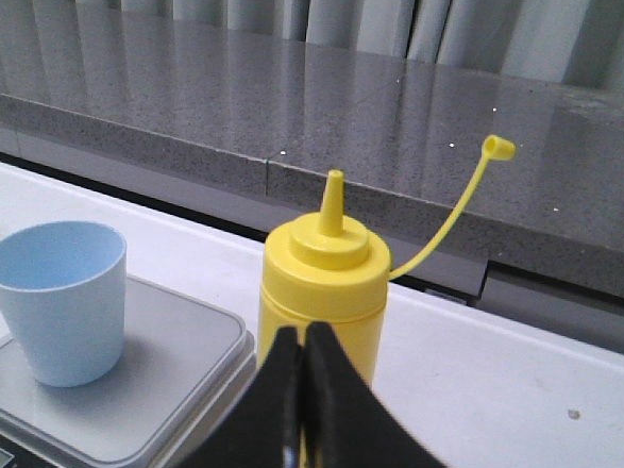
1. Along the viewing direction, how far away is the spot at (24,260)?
Approximately 32.0 centimeters.
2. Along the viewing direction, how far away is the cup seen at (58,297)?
Approximately 27.8 centimeters.
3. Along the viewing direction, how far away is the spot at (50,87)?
Approximately 66.3 centimeters.
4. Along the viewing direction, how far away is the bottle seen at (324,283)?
Approximately 22.7 centimeters.
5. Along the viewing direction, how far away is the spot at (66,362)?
Approximately 30.8 centimeters.
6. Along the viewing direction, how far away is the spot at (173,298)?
Approximately 41.2 centimeters.
